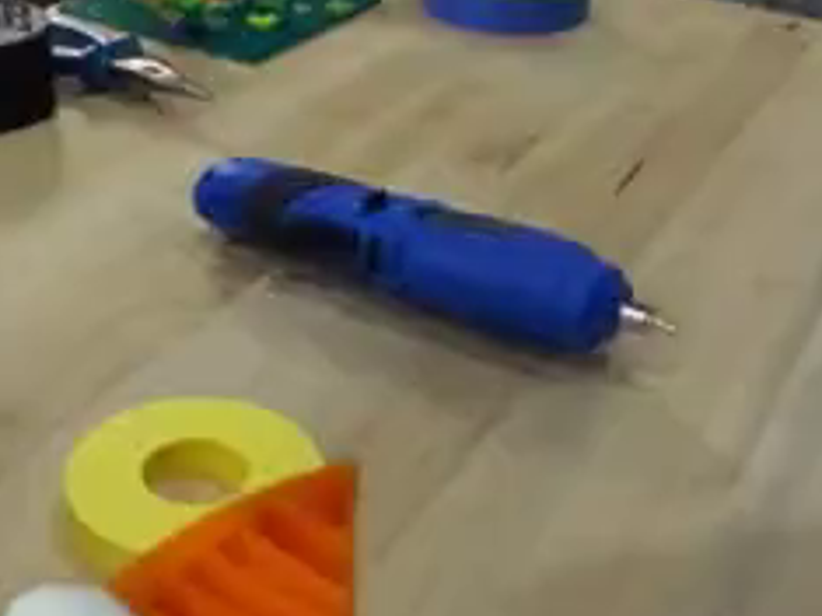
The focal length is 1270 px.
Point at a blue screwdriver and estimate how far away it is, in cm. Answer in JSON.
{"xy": [473, 267], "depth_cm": 52.4}
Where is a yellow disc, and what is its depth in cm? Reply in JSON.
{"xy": [187, 453], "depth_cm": 45.0}
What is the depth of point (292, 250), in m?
0.574
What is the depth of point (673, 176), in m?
0.684
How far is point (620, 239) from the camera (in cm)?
62.0
